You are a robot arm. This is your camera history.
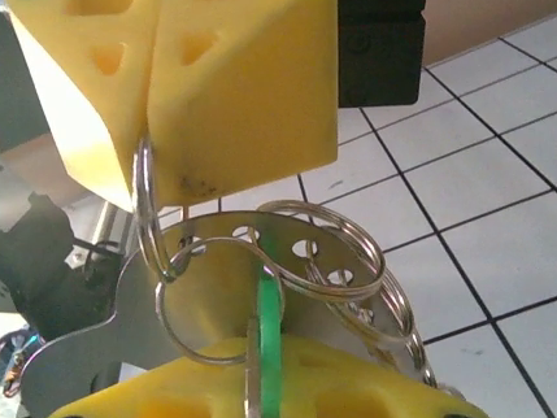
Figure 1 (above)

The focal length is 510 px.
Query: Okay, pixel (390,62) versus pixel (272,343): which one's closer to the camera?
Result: pixel (272,343)
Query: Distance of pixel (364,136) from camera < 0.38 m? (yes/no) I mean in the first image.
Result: no
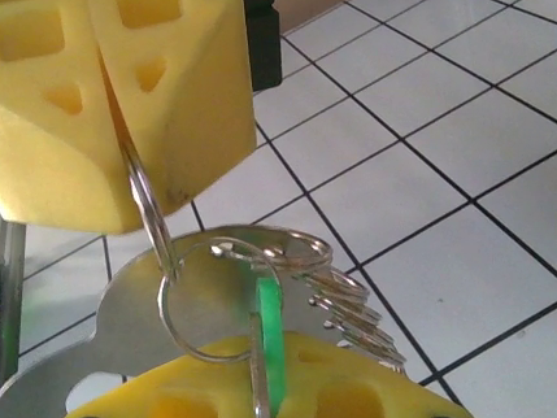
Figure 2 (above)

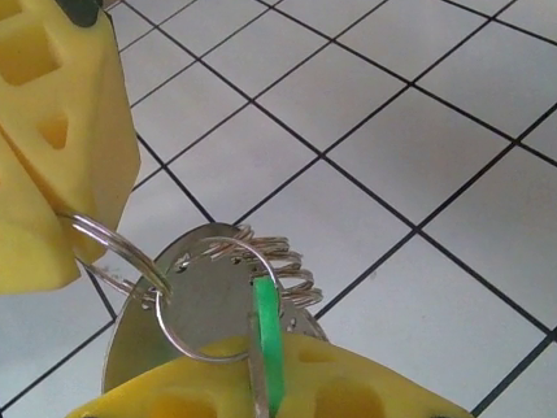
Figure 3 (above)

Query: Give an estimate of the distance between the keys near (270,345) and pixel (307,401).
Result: 0.009 m
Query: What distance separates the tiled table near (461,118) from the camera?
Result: 0.395 m
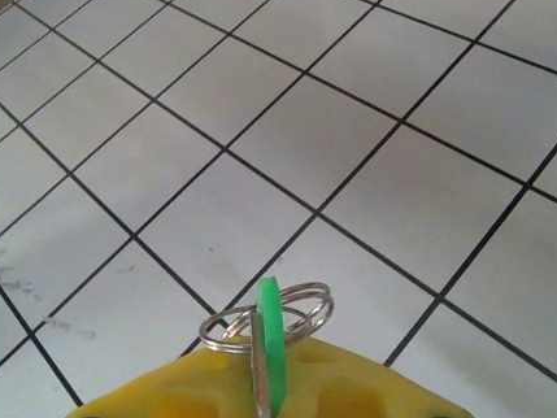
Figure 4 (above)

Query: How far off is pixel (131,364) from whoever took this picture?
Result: 0.339 m
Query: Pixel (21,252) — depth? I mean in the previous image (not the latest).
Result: 0.070 m
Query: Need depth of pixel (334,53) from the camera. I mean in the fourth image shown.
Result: 0.446 m
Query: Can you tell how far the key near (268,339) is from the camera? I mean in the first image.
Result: 0.071 m
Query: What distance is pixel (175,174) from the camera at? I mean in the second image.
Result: 0.073 m
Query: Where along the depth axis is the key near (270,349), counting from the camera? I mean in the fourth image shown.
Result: 0.071 m
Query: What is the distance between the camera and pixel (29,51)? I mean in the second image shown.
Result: 0.077 m
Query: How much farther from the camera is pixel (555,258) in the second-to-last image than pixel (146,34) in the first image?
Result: 0.252 m
